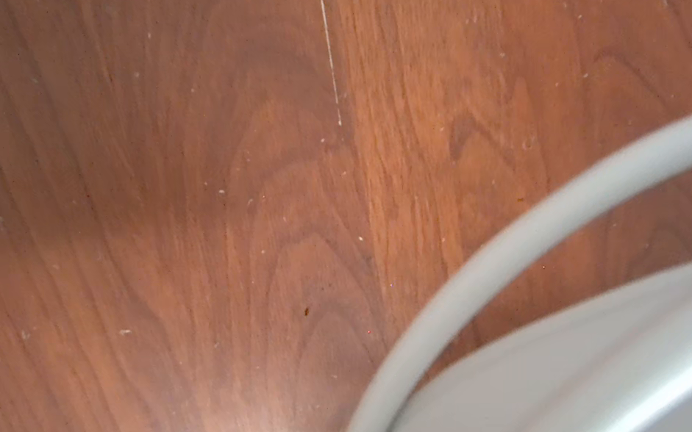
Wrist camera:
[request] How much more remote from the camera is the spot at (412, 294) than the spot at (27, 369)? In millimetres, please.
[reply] 34mm
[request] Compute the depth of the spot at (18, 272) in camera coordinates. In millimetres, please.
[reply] 139mm
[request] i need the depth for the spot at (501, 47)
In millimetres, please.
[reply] 177mm
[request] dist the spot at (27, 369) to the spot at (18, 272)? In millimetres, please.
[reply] 27mm
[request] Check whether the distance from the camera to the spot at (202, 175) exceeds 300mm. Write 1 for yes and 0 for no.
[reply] 0
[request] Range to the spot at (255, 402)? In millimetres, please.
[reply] 162mm
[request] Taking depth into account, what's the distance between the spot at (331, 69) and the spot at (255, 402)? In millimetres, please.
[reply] 104mm
